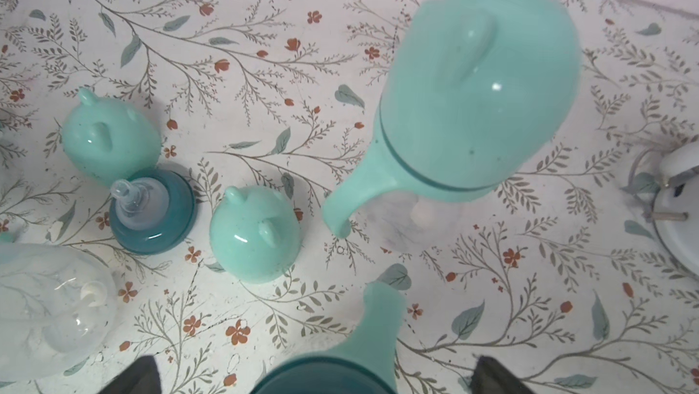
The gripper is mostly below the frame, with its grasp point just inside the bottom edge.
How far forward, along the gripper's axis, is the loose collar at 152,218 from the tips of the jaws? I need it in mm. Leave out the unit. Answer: 150
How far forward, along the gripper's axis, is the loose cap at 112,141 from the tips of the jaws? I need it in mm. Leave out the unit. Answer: 179
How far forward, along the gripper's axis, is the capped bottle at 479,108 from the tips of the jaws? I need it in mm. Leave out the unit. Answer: 41
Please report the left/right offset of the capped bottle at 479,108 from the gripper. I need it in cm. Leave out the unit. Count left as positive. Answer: -5.1
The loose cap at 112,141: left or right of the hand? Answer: left
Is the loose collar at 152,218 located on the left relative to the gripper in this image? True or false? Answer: true
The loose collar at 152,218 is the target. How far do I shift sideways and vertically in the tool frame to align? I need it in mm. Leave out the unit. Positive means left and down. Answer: (127, 40)
